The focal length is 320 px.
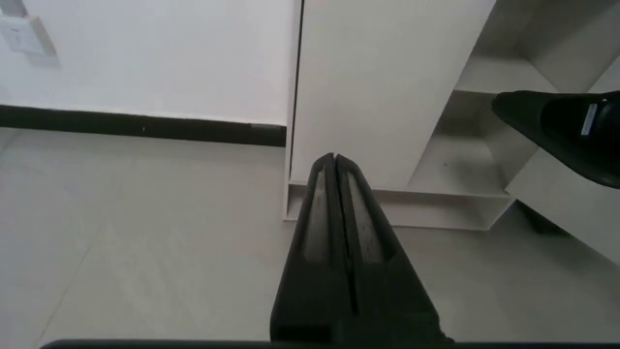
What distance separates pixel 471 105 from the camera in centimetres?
84.5

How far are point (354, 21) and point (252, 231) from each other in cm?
51.4

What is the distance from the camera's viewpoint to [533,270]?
0.779 m

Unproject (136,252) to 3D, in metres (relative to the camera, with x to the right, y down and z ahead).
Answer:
(-0.379, 0.166, 0.690)

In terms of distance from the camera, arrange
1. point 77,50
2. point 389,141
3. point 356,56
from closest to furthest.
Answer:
point 356,56 → point 389,141 → point 77,50

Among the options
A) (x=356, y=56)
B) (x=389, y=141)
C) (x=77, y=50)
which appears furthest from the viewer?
(x=77, y=50)

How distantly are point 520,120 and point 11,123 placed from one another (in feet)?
3.968

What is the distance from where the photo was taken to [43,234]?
69.6 centimetres

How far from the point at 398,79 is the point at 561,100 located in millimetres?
220

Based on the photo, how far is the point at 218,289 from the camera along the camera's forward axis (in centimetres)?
65.7

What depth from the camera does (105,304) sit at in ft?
2.012

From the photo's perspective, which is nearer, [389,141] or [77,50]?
[389,141]

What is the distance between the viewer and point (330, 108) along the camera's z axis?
54.1cm

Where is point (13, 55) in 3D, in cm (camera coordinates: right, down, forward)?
(-71.3, -29.9, 75.1)

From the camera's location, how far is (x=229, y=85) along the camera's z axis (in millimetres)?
816

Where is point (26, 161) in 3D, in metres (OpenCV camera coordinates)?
(-0.741, -0.045, 0.817)

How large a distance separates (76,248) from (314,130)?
1.929 ft

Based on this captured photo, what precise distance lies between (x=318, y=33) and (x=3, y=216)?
32.41 inches

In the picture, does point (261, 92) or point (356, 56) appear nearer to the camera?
point (356, 56)

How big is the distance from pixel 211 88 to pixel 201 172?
224 mm

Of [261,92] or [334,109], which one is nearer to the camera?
[334,109]

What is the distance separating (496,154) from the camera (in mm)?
767

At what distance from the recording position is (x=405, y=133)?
0.585 meters
